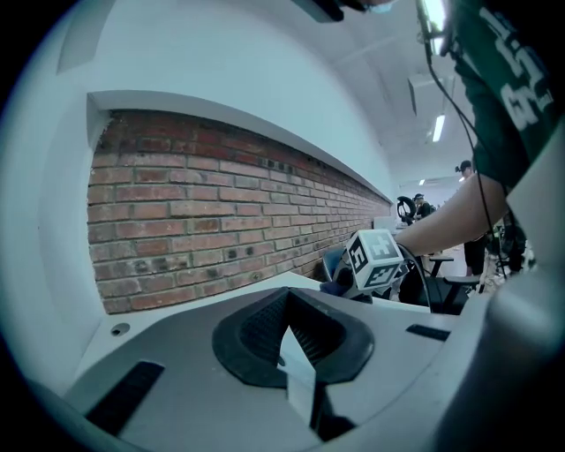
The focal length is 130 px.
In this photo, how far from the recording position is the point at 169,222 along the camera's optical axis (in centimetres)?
35.6

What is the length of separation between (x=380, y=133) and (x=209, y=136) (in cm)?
386.0

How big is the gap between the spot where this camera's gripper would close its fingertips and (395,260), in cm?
17.4

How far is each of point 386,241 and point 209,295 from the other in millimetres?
562

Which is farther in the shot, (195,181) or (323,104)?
(323,104)

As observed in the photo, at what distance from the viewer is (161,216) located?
1.119ft

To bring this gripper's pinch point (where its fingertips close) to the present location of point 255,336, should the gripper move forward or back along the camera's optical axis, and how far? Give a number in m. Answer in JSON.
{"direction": "back", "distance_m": 0.045}

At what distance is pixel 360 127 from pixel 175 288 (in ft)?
7.591

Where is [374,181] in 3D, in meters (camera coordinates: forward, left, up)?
(1.565, -1.216, 0.582)

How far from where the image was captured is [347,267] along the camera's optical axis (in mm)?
284

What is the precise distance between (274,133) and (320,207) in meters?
0.547

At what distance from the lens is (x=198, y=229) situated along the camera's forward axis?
419 mm

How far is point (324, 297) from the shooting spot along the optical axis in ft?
0.293

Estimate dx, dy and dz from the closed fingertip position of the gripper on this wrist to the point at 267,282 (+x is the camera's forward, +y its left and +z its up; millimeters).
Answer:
(442, 82, -204)

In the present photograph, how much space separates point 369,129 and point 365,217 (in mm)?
1700

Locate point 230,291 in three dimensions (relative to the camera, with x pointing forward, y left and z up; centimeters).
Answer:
(47.5, 21.4, -26.8)

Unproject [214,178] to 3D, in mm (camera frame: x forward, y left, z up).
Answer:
(460, 267, 174)

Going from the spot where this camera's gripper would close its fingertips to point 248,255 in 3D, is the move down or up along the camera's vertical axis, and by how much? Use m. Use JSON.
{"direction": "down", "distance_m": 0.079}

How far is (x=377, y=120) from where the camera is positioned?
2108 millimetres

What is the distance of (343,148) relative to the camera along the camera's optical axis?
3.016 feet

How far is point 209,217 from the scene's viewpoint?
44.8cm

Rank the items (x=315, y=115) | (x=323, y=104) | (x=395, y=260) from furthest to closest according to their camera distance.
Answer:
(x=323, y=104)
(x=315, y=115)
(x=395, y=260)

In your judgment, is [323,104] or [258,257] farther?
[323,104]

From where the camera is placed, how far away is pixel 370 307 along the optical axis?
0.069 metres

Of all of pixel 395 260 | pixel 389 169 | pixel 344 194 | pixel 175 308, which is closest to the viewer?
pixel 395 260

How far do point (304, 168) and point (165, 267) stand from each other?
84.9cm
